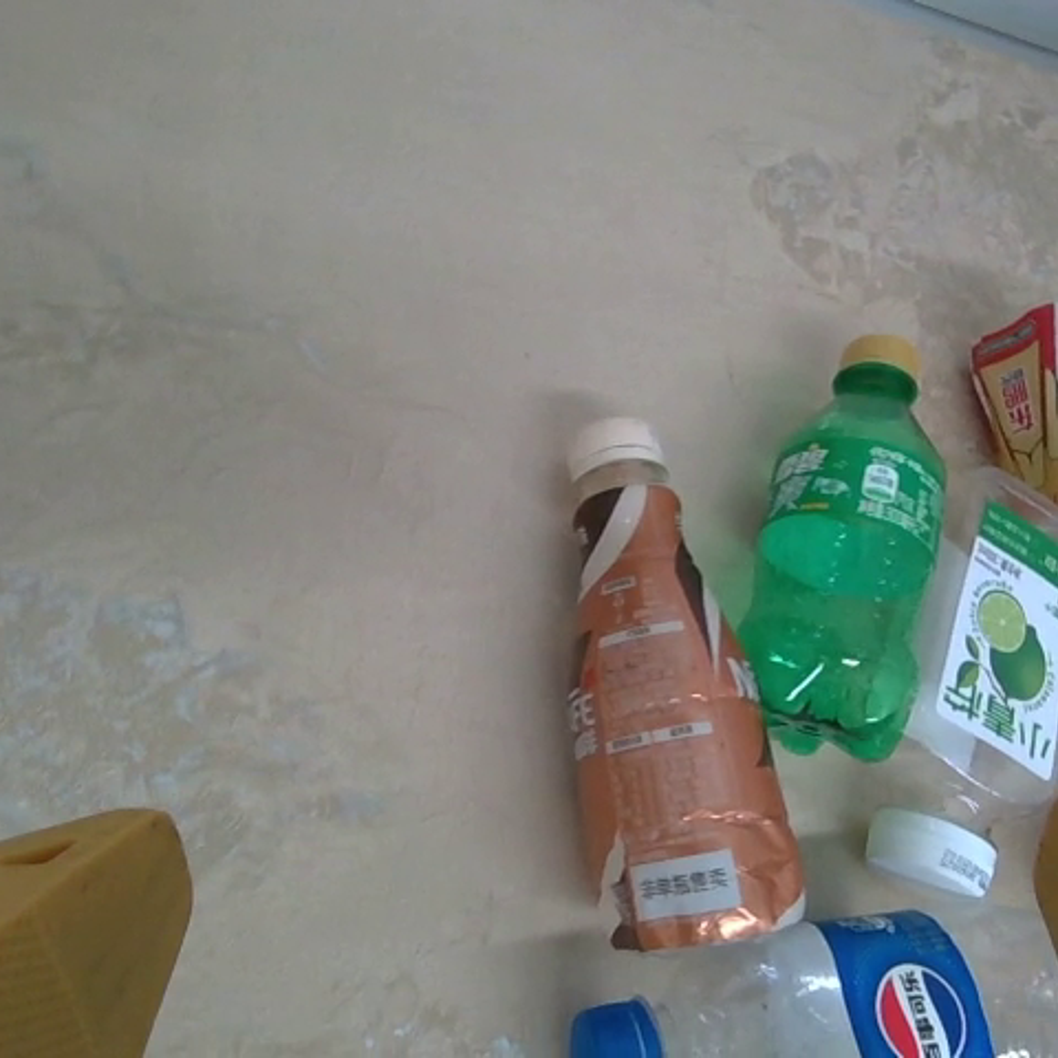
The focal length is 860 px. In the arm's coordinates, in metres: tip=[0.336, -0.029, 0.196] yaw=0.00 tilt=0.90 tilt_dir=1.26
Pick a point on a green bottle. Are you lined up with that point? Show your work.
Green bottle: at (843, 552)
Where the gripper would land if lowered vertically: (374, 854)
Error right in the image ≈ 0.134 m
Error up in the image ≈ 0.094 m
Image right, in the arm's axes = (cos(yaw), sin(yaw)) = (cos(0.00), sin(0.00)) = (1.000, 0.000)
Image up, in the arm's axes = (-sin(yaw), cos(yaw)) = (0.000, 1.000)
Move = error right * image right + error up * image up = 0.134 * (1.000, 0.000) + 0.094 * (0.000, 1.000) = (0.134, 0.094) m
Target = tip + move = (0.336, -0.029) + (0.134, 0.094) = (0.470, 0.065) m
Distance to move = sqrt(0.134^2 + 0.094^2) = 0.164 m
Lined up (within 0.02 m)? 0.164 >= 0.02, so no
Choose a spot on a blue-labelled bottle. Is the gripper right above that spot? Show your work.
Blue-labelled bottle: at (869, 1003)
Where the gripper would land if lowered vertically: (374, 854)
Error right in the image ≈ 0.134 m
Error up in the image ≈ -0.039 m
Image right, in the arm's axes = (cos(yaw), sin(yaw)) = (cos(0.00), sin(0.00)) = (1.000, 0.000)
Image up, in the arm's axes = (-sin(yaw), cos(yaw)) = (0.000, 1.000)
Move = error right * image right + error up * image up = 0.134 * (1.000, 0.000) + (-0.039) * (0.000, 1.000) = (0.134, -0.039) m
Target = tip + move = (0.336, -0.029) + (0.134, -0.039) = (0.470, -0.068) m
Distance to move = sqrt(0.134^2 + (-0.039)^2) = 0.140 m
Lined up (within 0.02 m)? 0.140 >= 0.02, so no
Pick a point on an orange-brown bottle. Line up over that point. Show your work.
Orange-brown bottle: at (671, 728)
Where the gripper would land if lowered vertically: (374, 854)
Error right in the image ≈ 0.069 m
Error up in the image ≈ 0.033 m
Image right, in the arm's axes = (cos(yaw), sin(yaw)) = (cos(0.00), sin(0.00)) = (1.000, 0.000)
Image up, in the arm's axes = (-sin(yaw), cos(yaw)) = (0.000, 1.000)
Move = error right * image right + error up * image up = 0.069 * (1.000, 0.000) + 0.033 * (0.000, 1.000) = (0.069, 0.033) m
Target = tip + move = (0.336, -0.029) + (0.069, 0.033) = (0.405, 0.004) m
Distance to move = sqrt(0.069^2 + 0.033^2) = 0.076 m
Lined up already (within 0.02 m)? 0.076 >= 0.02, so no
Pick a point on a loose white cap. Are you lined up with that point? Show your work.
Loose white cap: at (931, 851)
Where the gripper would land if lowered vertically: (374, 854)
Error right in the image ≈ 0.171 m
Error up in the image ≈ 0.002 m
Image right, in the arm's axes = (cos(yaw), sin(yaw)) = (cos(0.00), sin(0.00)) = (1.000, 0.000)
Image up, in the arm's axes = (-sin(yaw), cos(yaw)) = (0.000, 1.000)
Move = error right * image right + error up * image up = 0.171 * (1.000, 0.000) + 0.002 * (0.000, 1.000) = (0.171, 0.002) m
Target = tip + move = (0.336, -0.029) + (0.171, 0.002) = (0.507, -0.027) m
Distance to move = sqrt(0.171^2 + 0.002^2) = 0.171 m
Lined up (within 0.02 m)? 0.171 >= 0.02, so no
